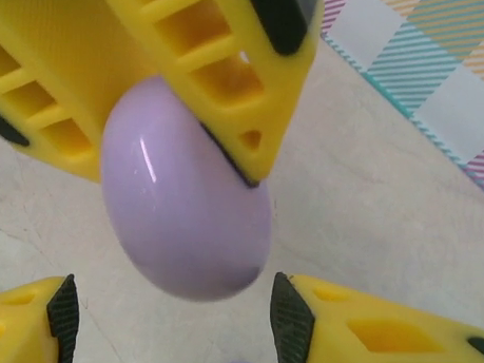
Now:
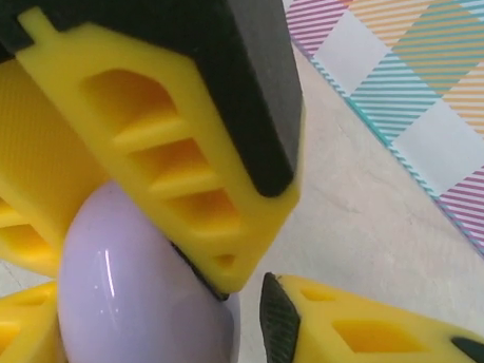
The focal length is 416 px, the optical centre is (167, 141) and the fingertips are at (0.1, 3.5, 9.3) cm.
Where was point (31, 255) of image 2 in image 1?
[73, 156]
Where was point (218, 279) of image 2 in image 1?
[247, 162]
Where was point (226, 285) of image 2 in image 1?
[254, 169]
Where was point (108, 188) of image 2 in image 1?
[144, 82]
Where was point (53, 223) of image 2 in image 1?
[93, 114]
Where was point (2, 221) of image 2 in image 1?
[47, 118]
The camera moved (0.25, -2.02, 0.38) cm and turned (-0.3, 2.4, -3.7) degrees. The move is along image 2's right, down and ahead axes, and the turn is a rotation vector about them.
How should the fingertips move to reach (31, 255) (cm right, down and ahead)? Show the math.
In image 1: (73, 156)
Lens distortion: small
Corrected for the turn = (73, 156) rotated by (0.3, -2.4, 3.7) degrees = (54, 147)
Shift in y = 147 - 255 = -108 px
Pixels from centre = 147 - 141 = 6 px
Depth = (focal length × move down - pixels from centre × move ahead) / shift = (416 × (-2.02) - 6 × 0.38) / (-108) = (-840.32 - 2.28) / (-108) = -842.6 / (-108) = 7.8 cm
Right of the camera = (x - centre x) × depth / focal length = (31 - 167) × 7.8 / 416 = -2.5 cm
Down from the camera = (y - centre y) × depth / focal length = (255 - 141) × 7.8 / 416 = 2.1 cm
From the fingertips = (right, down, depth) - fingertips = (-2.5, 2.1, 7.8) - (0.1, 3.5, 9.3) = (-2.6, -1.4, -1.5) cm
Would closing now pinch that exact spot? no
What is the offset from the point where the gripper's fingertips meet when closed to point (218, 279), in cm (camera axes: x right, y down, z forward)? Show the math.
In image 1: (247, 162)
Lens distortion: small
Corrected for the turn = (247, 162) rotated by (0.3, -2.4, 3.7) degrees = (228, 164)
Shift in y = 164 - 279 = -115 px
Pixels from centre = 164 - 141 = 23 px
Depth = (focal length × move down - pixels from centre × move ahead) / shift = (416 × (-2.02) - 23 × 0.38) / (-115) = (-840.32 - 8.74) / (-115) = -849.06 / (-115) = 7.4 cm
Right of the camera = (x - centre x) × depth / focal length = (218 - 167) × 7.4 / 416 = 0.9 cm
Down from the camera = (y - centre y) × depth / focal length = (279 - 141) × 7.4 / 416 = 2.5 cm
From the fingertips = (right, down, depth) - fingertips = (0.9, 2.5, 7.4) - (0.1, 3.5, 9.3) = (0.8, -1.0, -1.9) cm
Would closing now pinch that exact spot? maybe
